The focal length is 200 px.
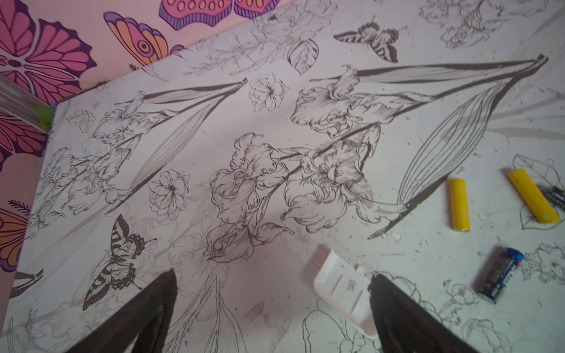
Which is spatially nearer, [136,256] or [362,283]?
[362,283]

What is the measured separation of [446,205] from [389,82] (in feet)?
0.48

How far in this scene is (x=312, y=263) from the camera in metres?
0.18

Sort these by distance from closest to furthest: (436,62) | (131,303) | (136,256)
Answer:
(131,303), (136,256), (436,62)

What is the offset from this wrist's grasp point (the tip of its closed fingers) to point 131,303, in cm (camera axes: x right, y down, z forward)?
(-5.3, -0.4, -1.8)

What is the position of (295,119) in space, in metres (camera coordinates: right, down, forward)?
(0.030, -0.062, 0.247)

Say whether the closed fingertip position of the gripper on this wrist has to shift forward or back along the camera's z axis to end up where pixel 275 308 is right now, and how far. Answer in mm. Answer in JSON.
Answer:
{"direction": "forward", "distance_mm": 78}

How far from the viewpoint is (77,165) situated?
289mm

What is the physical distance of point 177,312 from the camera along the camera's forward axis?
0.609 feet

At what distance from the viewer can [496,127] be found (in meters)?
0.20

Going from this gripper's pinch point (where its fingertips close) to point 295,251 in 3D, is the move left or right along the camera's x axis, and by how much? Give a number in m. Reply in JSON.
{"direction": "right", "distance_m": 0.023}

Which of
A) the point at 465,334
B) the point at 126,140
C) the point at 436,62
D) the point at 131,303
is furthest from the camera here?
the point at 126,140

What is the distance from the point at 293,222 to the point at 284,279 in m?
0.05

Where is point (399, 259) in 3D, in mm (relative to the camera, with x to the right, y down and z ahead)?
(110, 69, 169)

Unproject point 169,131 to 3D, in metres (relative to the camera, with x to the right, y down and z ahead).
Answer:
(-0.143, -0.053, 0.280)

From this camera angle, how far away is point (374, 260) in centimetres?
17.2

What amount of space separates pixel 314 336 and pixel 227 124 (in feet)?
0.75

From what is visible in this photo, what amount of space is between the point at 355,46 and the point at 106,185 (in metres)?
0.38

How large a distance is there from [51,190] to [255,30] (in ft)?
1.25

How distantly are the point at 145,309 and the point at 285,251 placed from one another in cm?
13.1

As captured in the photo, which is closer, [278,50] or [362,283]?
[362,283]

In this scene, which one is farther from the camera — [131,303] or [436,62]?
[436,62]

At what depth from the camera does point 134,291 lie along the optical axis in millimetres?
201

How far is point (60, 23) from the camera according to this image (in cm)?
30.7

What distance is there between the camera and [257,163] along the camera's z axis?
23.2cm

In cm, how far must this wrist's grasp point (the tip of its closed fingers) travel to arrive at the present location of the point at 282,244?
9.9

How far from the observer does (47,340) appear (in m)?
0.20
